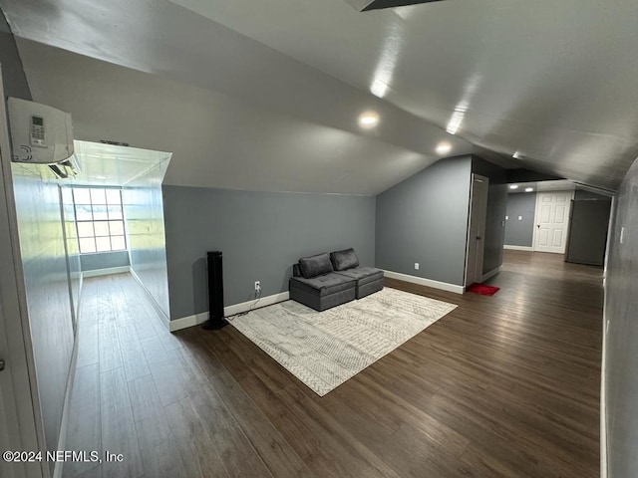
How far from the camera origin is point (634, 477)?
769 mm

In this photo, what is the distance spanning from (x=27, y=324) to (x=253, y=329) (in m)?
2.40

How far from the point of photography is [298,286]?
13.6 feet

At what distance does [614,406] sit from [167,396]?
115 inches

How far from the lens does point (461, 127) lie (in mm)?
2102

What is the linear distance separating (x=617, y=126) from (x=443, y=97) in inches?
27.3

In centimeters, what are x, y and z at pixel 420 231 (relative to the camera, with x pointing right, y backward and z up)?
(199, -505, 15)

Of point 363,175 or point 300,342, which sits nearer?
point 300,342

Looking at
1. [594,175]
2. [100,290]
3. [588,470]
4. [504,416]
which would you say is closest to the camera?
[588,470]

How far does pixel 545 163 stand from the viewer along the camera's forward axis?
10.6 feet

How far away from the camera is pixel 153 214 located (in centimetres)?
367

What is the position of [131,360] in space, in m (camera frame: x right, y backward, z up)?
(-1.92, -2.62, -1.25)

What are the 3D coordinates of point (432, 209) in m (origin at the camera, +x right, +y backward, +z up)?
(2.14, -4.85, 0.56)

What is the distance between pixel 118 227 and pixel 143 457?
6.50m

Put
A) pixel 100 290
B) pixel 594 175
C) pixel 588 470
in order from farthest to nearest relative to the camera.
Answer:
pixel 100 290 → pixel 594 175 → pixel 588 470

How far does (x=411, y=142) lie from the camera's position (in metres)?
3.41

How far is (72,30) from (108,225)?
6647mm

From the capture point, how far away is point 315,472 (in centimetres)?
150

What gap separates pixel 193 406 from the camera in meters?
2.01

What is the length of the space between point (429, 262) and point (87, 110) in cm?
510

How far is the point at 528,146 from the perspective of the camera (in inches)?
87.7

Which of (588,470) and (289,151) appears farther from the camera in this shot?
(289,151)

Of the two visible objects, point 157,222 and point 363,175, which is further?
point 363,175
